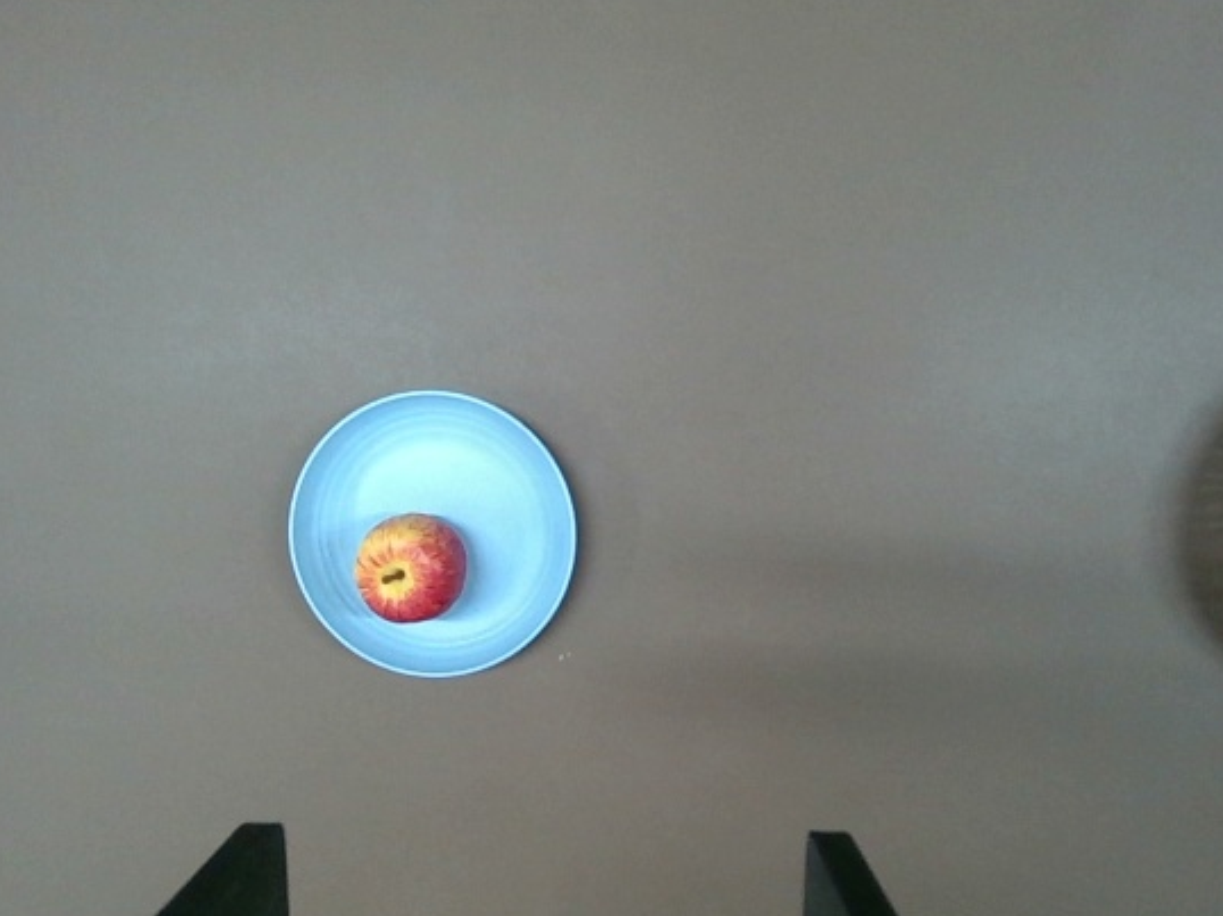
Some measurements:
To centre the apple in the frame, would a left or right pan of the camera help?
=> left
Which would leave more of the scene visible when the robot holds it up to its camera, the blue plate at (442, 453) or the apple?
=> the apple
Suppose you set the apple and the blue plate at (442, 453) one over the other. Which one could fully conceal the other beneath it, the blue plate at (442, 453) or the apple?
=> the blue plate
